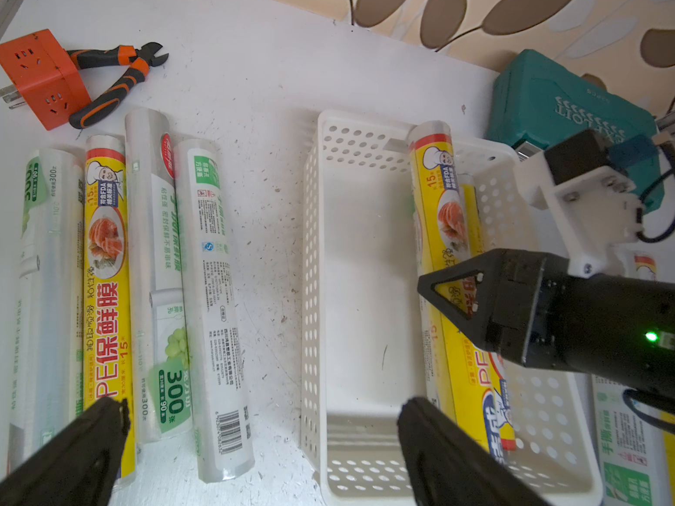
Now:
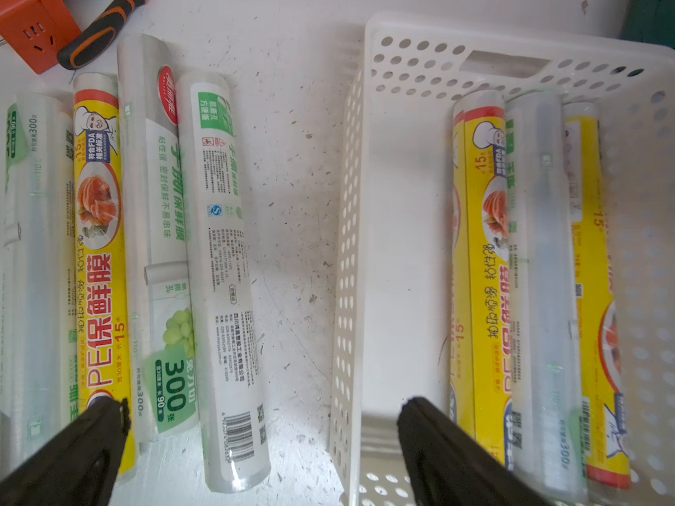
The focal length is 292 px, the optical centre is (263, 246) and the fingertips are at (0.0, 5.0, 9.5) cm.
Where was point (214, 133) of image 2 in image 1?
[207, 187]
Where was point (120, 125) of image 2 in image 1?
[127, 177]
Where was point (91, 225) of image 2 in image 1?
[102, 258]
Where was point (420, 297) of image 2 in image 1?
[364, 316]
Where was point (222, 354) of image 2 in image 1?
[215, 362]
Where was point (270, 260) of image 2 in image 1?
[248, 288]
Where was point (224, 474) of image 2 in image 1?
[218, 465]
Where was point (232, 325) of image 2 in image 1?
[223, 338]
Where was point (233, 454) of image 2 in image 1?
[225, 447]
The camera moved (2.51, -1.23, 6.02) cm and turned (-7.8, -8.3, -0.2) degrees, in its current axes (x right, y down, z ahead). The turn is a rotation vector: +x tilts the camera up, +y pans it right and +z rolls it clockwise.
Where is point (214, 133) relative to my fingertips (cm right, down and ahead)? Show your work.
Same point in image 1: (207, 187)
Lens distortion: small
Without the rotation = (207, 187) rotated by (7.8, 8.3, 0.2) degrees = (249, 145)
Parallax in x = 249 - 214 = 35 px
Pixels from centre = 249 - 263 = -14 px
Depth = (focal length * move right - pixels from centre * move ahead) / parallax = (292 * 2.51 - (-14) * 6.02) / 35 = (732.92 - (-84.28)) / 35 = 817.2 / 35 = 23.3 cm
Right of the camera: about -3.9 cm
Down from the camera: about -8.4 cm
From the fingertips = (right, down, depth) - fingertips = (-3.9, -8.4, 23.3) - (0.0, 5.0, 9.5) = (-3.9, -13.4, 13.8) cm
Between the fingers? no
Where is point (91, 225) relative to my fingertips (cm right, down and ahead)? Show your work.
Same point in image 1: (102, 258)
Lens distortion: small
Without the rotation = (102, 258) rotated by (7.8, 8.3, 0.2) degrees = (153, 218)
Parallax in x = 153 - 91 = 62 px
Pixels from centre = 153 - 263 = -110 px
Depth = (focal length * move right - pixels from centre * move ahead) / parallax = (292 * 2.51 - (-110) * 6.02) / 62 = (732.92 - (-662.2)) / 62 = 1395.12 / 62 = 22.5 cm
Right of the camera = (x - centre x) * depth / focal length = (91 - 263) * 22.5 / 292 = -13.3 cm
Down from the camera = (y - centre y) * depth / focal length = (225 - 246) * 22.5 / 292 = -1.6 cm
From the fingertips = (right, down, depth) - fingertips = (-13.3, -1.6, 22.5) - (0.0, 5.0, 9.5) = (-13.3, -6.6, 13.0) cm
Between the fingers? no
